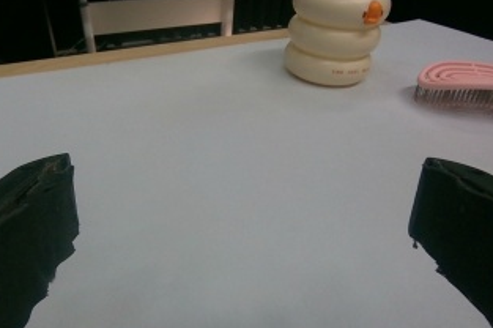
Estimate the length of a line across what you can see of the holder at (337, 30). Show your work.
Actual size ≈ 9.8 cm
Edges: (288, 24), (379, 39)
Apparent size = √((379 - 288)² + (39 - 24)²) = 92 px
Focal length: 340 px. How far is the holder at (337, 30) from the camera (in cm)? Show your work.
Depth = focal length · actual size / apparent size = 340 · 9.8 / 92 = 36.2 cm
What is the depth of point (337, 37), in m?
0.357
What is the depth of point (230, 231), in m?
0.218
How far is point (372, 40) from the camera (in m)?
0.367
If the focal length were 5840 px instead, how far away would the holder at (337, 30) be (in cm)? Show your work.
Depth = focal length · actual size / apparent size = 5840 · 9.8 / 92 = 622.1 cm
